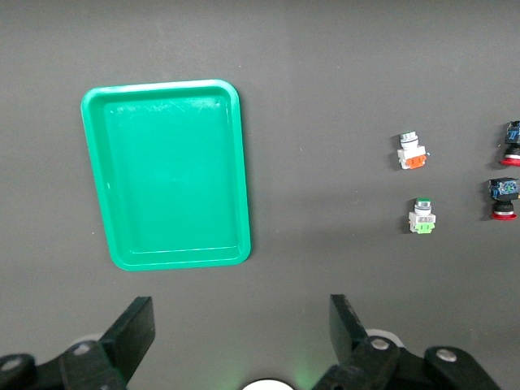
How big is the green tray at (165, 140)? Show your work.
Physical size ≈ 33.0 cm
Edges: (158, 84), (173, 268)
Size in pixels = √((173 - 158)² + (268 - 84)²) = 185 px
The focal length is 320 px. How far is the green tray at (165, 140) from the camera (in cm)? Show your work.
Depth = focal length × physical size / size in pixels = 320 × 33.0 / 185 = 57.1 cm
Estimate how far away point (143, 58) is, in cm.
52.7
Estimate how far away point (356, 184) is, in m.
0.586
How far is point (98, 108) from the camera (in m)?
0.535
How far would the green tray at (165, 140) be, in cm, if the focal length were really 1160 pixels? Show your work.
Depth = focal length × physical size / size in pixels = 1160 × 33.0 / 185 = 206.9 cm
